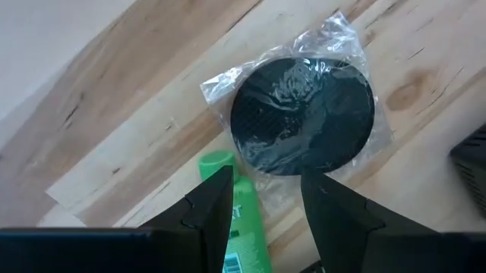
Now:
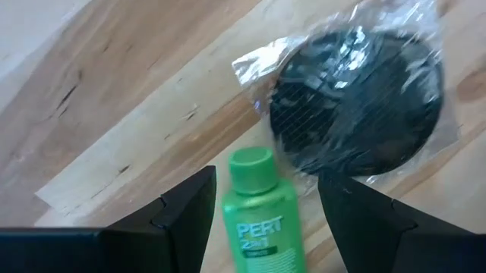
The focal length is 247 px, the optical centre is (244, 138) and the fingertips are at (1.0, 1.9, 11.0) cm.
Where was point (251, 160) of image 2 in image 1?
[215, 161]
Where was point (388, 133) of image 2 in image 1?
[332, 138]
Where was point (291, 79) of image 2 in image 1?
[247, 97]
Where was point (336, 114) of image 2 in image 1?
[285, 124]
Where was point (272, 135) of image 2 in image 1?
[234, 141]
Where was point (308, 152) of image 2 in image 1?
[263, 155]
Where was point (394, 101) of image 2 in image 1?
[334, 113]
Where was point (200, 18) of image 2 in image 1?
[175, 52]
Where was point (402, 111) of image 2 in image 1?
[342, 120]
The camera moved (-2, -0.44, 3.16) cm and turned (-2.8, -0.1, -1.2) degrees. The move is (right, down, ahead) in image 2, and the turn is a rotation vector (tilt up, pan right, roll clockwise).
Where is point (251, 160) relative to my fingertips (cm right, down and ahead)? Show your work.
Match in image 1: (215, 161)
Lens distortion: small
Corrected for the turn = (215, 161) rotated by (2.8, 0.1, 1.2) degrees = (215, 148)
Parallax in x = 215 - 251 = -36 px
Pixels from centre = 215 - 244 = -29 px
Depth = (focal length * move right - pixels from centre * move ahead) / parallax = (247 * (-2) - (-29) * 3.16) / (-36) = (-494 - (-91.64)) / (-36) = -402.36 / (-36) = 11.2 cm
Right of the camera = (x - centre x) * depth / focal length = (251 - 244) * 11.2 / 247 = 0.3 cm
Down from the camera = (y - centre y) * depth / focal length = (160 - 138) * 11.2 / 247 = 1.0 cm
Offset = (right, down, depth) - fingertips = (0.3, 1.0, 11.2) - (1.0, 1.9, 11.0) = (-0.7, -0.9, 0.2) cm
Between the fingers? maybe
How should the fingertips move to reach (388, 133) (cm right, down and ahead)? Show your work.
Match in image 1: (332, 138)
Lens distortion: small
Corrected for the turn = (332, 138) rotated by (2.8, 0.1, 1.2) degrees = (333, 128)
Parallax in x = 333 - 388 = -55 px
Pixels from centre = 333 - 244 = 89 px
Depth = (focal length * move right - pixels from centre * move ahead) / parallax = (247 * (-2) - 89 * 3.16) / (-55) = (-494 - 281.24) / (-55) = -775.24 / (-55) = 14.1 cm
Right of the camera = (x - centre x) * depth / focal length = (388 - 244) * 14.1 / 247 = 8.2 cm
Down from the camera = (y - centre y) * depth / focal length = (133 - 138) * 14.1 / 247 = -0.3 cm
Offset = (right, down, depth) - fingertips = (8.2, -0.3, 14.1) - (1.0, 1.9, 11.0) = (7.2, -2.2, 3.1) cm
Between the fingers? no
